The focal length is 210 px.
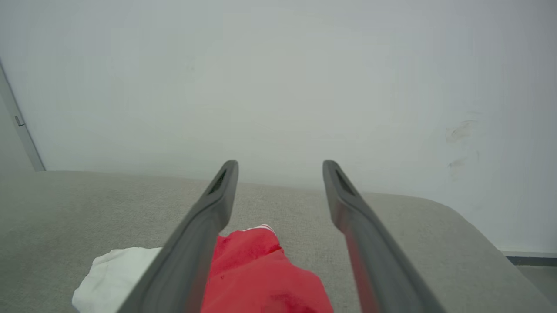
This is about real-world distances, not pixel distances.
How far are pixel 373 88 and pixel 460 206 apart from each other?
1.506 feet

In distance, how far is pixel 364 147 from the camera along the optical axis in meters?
0.597

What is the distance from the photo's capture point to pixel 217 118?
0.617m

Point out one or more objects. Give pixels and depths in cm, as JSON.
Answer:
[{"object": "garment", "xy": [261, 278], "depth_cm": 19.0}]

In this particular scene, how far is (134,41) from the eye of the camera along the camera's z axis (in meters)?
0.567

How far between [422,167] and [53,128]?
1210mm

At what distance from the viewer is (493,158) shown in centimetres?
56.2

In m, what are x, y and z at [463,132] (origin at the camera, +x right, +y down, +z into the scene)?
(0.497, -0.058, 0.549)

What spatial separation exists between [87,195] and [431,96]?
83.0cm

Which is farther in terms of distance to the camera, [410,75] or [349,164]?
[349,164]

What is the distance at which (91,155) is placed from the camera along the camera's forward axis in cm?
72.3

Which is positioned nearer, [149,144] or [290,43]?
[290,43]

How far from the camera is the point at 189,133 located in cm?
64.4

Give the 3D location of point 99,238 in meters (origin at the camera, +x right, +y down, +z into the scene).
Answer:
(-0.274, 0.130, 0.313)

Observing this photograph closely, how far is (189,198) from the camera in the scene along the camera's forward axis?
0.424 metres

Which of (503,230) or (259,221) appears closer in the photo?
(259,221)

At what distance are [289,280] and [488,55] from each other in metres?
0.675

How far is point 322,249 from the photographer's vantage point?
310 millimetres
